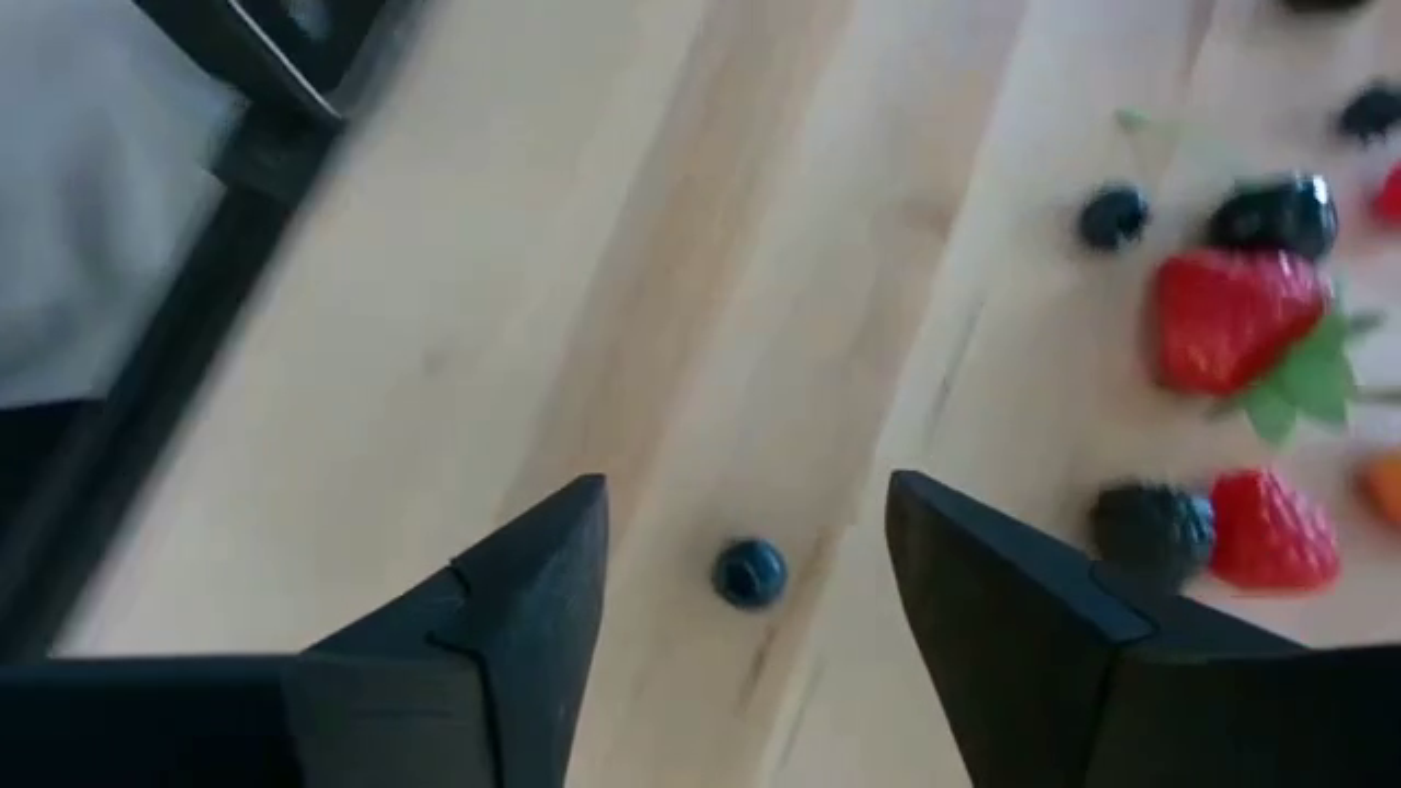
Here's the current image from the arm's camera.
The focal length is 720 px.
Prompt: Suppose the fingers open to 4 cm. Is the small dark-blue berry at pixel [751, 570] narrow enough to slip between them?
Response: yes

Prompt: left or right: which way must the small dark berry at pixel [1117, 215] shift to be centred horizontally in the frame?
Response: left

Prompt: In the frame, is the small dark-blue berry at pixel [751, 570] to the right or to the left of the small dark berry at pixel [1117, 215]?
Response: left

